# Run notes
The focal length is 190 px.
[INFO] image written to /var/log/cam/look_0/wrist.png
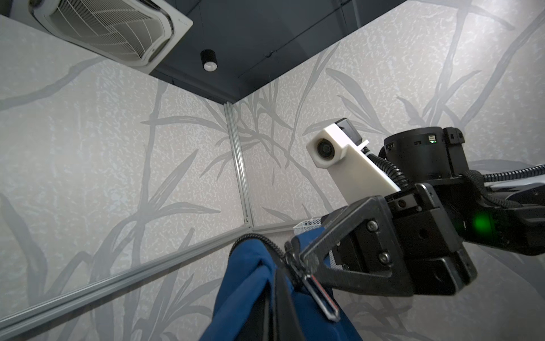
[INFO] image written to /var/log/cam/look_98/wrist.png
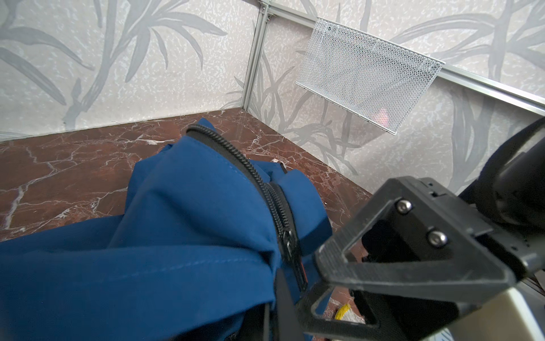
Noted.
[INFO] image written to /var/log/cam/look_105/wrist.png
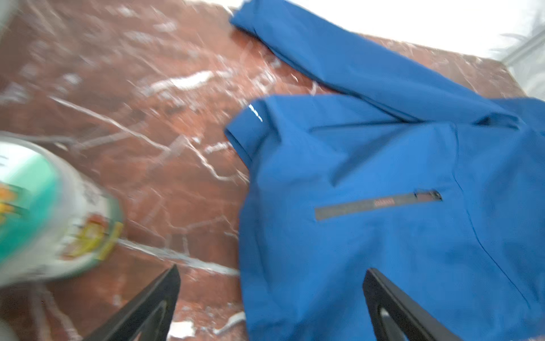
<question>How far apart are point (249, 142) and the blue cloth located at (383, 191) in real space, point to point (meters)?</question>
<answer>0.167 metres</answer>
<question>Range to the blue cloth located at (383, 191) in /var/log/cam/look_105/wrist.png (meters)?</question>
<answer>0.211 metres</answer>
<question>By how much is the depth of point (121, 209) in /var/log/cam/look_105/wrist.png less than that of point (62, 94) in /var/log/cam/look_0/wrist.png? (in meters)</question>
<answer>0.247 metres</answer>
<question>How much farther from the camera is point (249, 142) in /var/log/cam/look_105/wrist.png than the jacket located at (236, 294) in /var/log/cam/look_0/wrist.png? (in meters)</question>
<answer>0.178 metres</answer>
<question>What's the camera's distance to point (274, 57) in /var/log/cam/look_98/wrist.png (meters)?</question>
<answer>0.778 metres</answer>
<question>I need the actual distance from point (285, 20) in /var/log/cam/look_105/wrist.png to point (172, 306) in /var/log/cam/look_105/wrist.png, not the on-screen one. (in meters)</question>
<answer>0.400 metres</answer>
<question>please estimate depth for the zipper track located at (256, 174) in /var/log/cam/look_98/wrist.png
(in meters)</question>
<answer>0.098 metres</answer>
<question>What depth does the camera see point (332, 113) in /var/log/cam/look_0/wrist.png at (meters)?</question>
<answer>0.700 metres</answer>
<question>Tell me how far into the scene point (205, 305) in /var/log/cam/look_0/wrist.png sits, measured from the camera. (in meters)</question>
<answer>0.623 metres</answer>
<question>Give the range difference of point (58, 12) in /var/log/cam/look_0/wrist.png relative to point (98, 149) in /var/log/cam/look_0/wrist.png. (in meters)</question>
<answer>0.933 metres</answer>
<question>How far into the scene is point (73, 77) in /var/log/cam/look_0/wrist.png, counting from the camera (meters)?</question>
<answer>0.467 metres</answer>
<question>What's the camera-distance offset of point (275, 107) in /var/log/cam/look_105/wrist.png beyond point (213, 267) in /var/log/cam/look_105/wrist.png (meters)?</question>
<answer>0.038 metres</answer>
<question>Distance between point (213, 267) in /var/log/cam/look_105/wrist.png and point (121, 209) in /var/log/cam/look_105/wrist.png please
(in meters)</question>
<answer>0.110 metres</answer>
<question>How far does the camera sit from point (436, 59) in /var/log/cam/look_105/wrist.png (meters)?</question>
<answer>0.488 metres</answer>
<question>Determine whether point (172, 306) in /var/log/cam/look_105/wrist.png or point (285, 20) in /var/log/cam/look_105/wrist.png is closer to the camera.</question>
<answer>point (172, 306) in /var/log/cam/look_105/wrist.png</answer>
